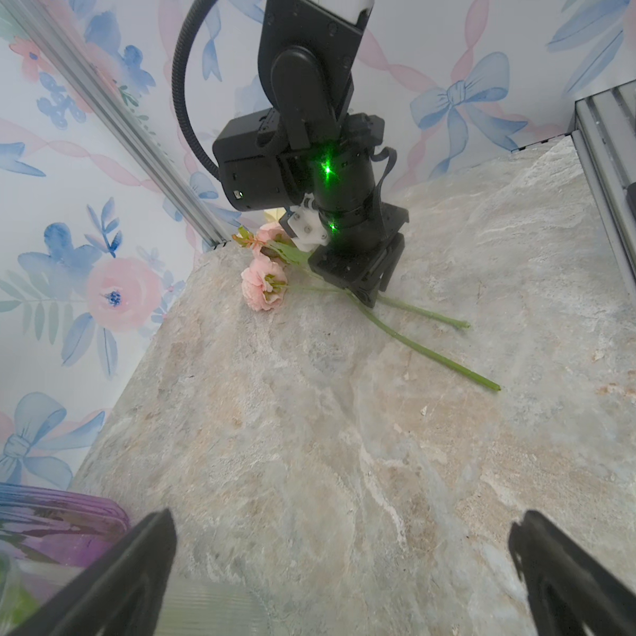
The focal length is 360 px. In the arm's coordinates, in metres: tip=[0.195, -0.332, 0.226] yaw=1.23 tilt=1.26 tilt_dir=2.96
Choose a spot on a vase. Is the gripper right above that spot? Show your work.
Vase: at (39, 524)
Spot straight below the gripper: (489, 622)
Gap right in the image ≈ -0.388 m
Gap up in the image ≈ 0.084 m
Image right, in the arm's axes = (cos(yaw), sin(yaw)) = (cos(1.23), sin(1.23)) = (0.334, 0.942)
Image up, in the arm's axes = (-sin(yaw), cos(yaw)) = (-0.942, 0.334)
Move = gap right × image right + gap up × image up = -0.388 × (0.334, 0.942) + 0.084 × (-0.942, 0.334) = (-0.209, -0.337) m
Target = tip + move = (0.195, -0.332) + (-0.209, -0.337) = (-0.014, -0.669) m
Length of the move = √((-0.209)² + (-0.337)²) = 0.397 m
Lined up (within 0.02 m)? 0.397 ≥ 0.02, so no
